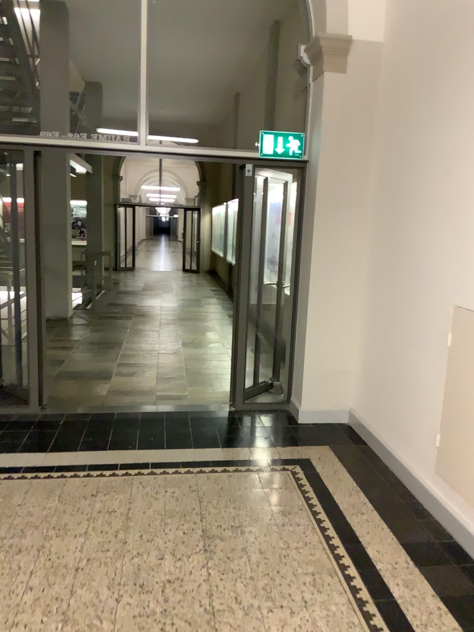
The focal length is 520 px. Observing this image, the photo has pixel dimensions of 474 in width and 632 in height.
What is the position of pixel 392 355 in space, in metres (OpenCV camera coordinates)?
(1.09, 0.32, 3.65)

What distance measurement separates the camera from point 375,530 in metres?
2.81

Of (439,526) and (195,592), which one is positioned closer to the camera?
(195,592)

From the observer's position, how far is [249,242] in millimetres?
4336

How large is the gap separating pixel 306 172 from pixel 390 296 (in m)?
1.17

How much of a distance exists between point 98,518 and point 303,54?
3493 millimetres

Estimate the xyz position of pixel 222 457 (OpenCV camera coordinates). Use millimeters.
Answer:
(-96, 1019, 3607)

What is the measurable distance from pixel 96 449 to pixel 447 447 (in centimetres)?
228

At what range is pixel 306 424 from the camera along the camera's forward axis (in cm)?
427

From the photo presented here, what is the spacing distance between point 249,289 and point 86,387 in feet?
6.04

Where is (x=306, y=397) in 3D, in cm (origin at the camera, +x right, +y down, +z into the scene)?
(58, 73, 432)

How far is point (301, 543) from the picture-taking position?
2682mm

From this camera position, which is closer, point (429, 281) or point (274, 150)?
point (429, 281)

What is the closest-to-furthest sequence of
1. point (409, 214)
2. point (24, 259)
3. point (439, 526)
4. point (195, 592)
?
point (195, 592), point (439, 526), point (409, 214), point (24, 259)

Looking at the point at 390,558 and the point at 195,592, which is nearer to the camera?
the point at 195,592

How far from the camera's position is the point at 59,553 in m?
2.52

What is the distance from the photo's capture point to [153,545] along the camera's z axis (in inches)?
103

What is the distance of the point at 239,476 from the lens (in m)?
3.37

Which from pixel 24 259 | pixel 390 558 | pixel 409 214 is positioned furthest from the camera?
pixel 24 259

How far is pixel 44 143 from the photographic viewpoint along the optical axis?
4.06m

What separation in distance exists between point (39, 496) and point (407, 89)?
344 centimetres

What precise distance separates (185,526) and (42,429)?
5.61ft

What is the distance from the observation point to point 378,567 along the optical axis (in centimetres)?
251
